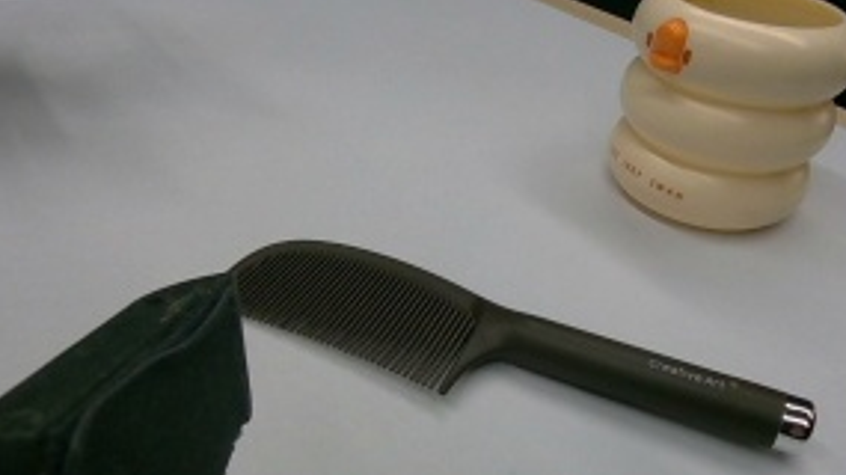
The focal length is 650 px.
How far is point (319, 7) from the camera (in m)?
0.532
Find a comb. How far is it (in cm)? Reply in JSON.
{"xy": [336, 295], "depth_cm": 24.6}
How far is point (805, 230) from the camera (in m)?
0.325
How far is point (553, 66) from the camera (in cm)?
48.0
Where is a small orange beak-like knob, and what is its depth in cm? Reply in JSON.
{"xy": [669, 40], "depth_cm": 27.2}
